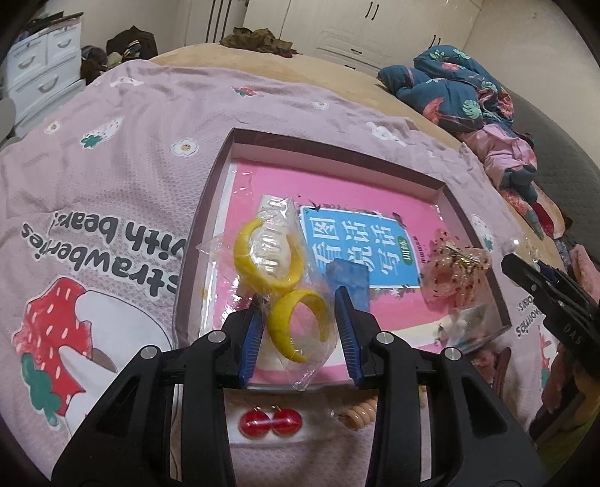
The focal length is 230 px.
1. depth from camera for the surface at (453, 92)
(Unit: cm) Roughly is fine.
approx. 73 cm
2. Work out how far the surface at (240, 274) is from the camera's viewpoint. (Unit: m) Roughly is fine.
approx. 0.09 m
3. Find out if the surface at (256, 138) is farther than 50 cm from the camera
no
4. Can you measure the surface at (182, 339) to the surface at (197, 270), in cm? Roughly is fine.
approx. 5 cm
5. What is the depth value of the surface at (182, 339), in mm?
approx. 98 mm
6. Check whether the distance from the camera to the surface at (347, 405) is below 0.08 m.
no
